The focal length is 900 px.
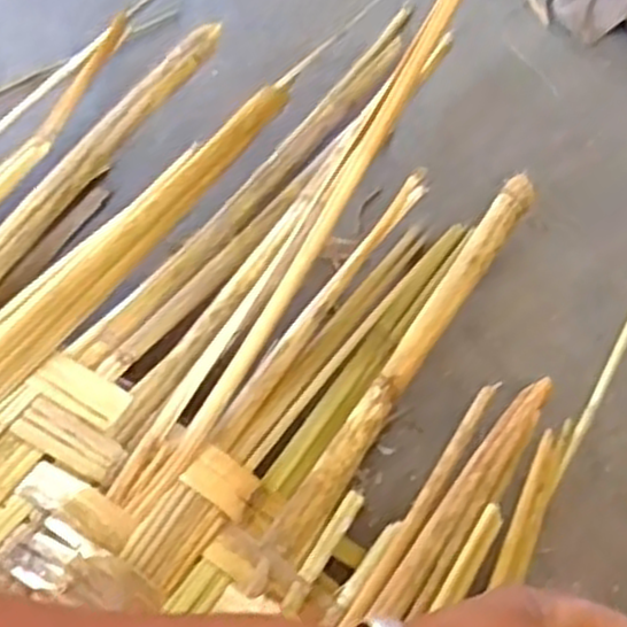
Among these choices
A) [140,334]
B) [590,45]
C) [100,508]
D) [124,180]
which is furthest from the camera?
[590,45]

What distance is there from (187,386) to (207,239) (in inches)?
4.24

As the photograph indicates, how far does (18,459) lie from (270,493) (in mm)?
121

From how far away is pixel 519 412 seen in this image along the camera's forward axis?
46.3cm

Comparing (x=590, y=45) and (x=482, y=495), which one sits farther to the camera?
(x=590, y=45)

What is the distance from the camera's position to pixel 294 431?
45.3 cm

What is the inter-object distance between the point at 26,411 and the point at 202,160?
167mm

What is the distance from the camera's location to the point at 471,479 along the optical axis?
1.451 ft

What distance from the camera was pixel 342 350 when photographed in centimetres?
48.1

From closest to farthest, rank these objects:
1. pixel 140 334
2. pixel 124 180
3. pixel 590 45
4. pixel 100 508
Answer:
pixel 100 508
pixel 140 334
pixel 124 180
pixel 590 45

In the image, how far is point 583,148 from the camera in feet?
1.946

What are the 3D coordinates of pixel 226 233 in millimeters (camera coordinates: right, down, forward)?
(-50, -46, 516)

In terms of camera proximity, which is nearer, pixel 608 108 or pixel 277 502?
pixel 277 502

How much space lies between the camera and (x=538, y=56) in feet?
2.084

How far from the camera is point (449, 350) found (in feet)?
1.687

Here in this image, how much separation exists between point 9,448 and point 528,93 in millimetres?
406

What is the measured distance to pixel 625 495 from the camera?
0.478 m

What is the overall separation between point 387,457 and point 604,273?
0.182 metres

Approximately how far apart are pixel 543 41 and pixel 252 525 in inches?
16.30

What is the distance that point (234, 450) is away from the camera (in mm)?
439

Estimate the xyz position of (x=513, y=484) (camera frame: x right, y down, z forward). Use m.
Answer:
(0.098, 0.084, 0.438)

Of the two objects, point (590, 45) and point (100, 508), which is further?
point (590, 45)

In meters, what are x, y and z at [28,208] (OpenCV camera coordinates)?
(-0.154, -0.056, 0.486)
